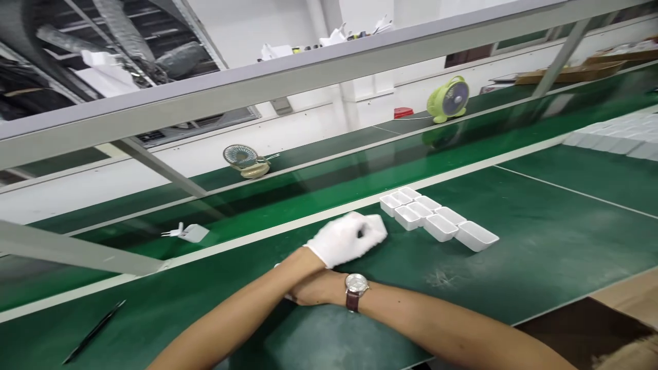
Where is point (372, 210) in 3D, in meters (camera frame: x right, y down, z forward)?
(0.123, 0.094, 0.485)

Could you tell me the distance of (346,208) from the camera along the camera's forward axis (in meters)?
0.481

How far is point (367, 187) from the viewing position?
580mm

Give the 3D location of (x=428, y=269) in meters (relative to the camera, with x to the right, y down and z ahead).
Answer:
(0.191, 0.217, 0.317)

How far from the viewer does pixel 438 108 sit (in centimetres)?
87.4

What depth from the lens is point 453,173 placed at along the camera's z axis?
54.0 centimetres

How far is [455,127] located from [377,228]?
3.858 feet

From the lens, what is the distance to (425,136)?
1.076 metres

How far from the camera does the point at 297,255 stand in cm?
28.1

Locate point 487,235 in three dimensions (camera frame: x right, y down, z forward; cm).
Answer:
(29.6, 12.4, 30.5)

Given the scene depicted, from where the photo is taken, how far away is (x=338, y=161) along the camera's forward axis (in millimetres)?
2121

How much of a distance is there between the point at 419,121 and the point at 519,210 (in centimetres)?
114.8

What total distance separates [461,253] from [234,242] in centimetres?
57.7

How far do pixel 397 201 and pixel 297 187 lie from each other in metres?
0.630

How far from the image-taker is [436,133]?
104.3 centimetres

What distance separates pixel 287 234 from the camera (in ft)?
1.545
